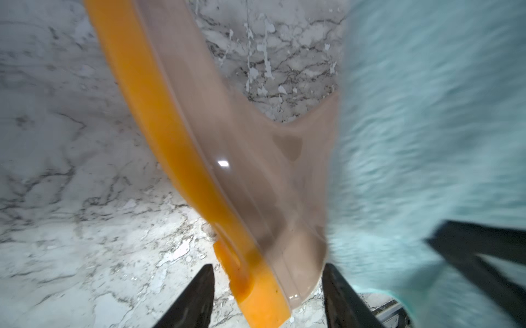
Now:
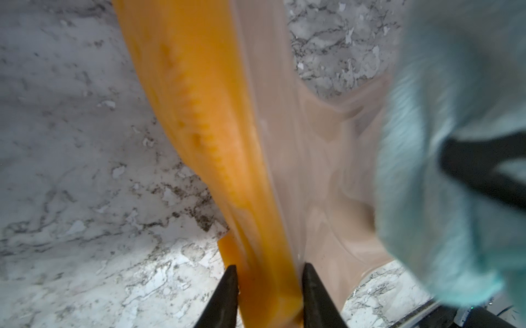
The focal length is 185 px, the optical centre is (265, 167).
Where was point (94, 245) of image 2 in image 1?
[141, 218]
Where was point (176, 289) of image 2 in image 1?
[195, 258]
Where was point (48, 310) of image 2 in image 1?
[106, 264]
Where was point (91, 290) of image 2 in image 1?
[136, 252]
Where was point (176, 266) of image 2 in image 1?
[196, 239]
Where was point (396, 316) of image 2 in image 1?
[377, 303]
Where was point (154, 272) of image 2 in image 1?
[181, 243]
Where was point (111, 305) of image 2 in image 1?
[148, 266]
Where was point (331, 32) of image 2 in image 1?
[319, 65]
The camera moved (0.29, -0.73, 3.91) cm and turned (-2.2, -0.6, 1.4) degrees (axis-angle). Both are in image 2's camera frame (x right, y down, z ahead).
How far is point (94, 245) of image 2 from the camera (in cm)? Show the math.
Match in image 1: (141, 218)
Lens distortion: small
Corrected for the turn = (141, 218) rotated by (2.2, 0.6, -1.4) degrees = (146, 213)
Disparity in x = 146 - 94 = 52 px
Pixels from centre = 146 - 265 = -119 px
Depth = (focal length * move right - pixels from centre * move ahead) / disparity = (185 * 0.29 - (-119) * 3.91) / 52 = (53.65 - (-465.29)) / 52 = 518.94 / 52 = 10.0 cm
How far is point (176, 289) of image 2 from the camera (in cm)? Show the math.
Match in image 1: (195, 258)
Lens distortion: small, but non-square pixels can throw off triangulation
Depth: about 12.2 cm
